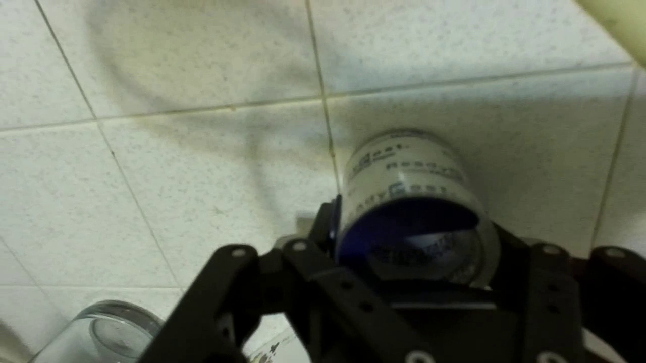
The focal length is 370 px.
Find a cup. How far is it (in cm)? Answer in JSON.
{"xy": [402, 172], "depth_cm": 12.6}
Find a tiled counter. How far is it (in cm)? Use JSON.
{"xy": [201, 192], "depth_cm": 18.3}
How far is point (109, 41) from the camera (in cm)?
15.0
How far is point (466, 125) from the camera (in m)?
0.14
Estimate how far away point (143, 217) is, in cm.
19.9
